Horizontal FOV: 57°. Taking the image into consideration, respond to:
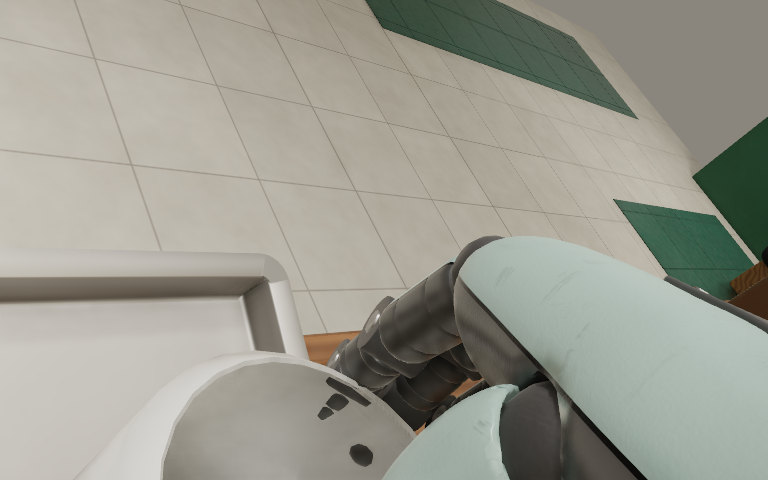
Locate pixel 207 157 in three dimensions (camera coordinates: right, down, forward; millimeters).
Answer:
(-632, -296, 2538)

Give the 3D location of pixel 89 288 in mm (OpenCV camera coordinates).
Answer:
(-244, 40, 587)

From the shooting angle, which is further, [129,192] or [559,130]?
[559,130]

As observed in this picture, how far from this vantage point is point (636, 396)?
0.245 ft

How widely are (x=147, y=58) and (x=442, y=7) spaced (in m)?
3.13

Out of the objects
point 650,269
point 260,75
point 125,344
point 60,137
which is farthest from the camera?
point 650,269

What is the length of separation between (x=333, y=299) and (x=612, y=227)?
2.73 meters

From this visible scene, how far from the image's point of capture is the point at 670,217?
5.51m

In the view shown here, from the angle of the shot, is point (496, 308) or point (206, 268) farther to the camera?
point (206, 268)

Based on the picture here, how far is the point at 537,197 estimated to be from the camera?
163.88 inches

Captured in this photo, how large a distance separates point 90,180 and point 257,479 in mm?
2100

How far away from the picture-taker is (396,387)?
204mm

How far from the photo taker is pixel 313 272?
249.8cm

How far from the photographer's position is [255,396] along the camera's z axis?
0.20m

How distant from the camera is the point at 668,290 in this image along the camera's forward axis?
3.76 inches

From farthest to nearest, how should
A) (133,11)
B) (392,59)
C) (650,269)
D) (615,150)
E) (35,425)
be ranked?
1. (615,150)
2. (650,269)
3. (392,59)
4. (133,11)
5. (35,425)

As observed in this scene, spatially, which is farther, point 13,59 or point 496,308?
point 13,59

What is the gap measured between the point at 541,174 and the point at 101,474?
443.5 cm

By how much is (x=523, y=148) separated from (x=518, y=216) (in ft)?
2.77

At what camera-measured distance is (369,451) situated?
0.674ft

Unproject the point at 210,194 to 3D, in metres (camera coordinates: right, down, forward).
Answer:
(-0.594, -0.156, 2.424)

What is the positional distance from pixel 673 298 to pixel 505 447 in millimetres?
29

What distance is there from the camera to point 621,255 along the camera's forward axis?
440.2 cm
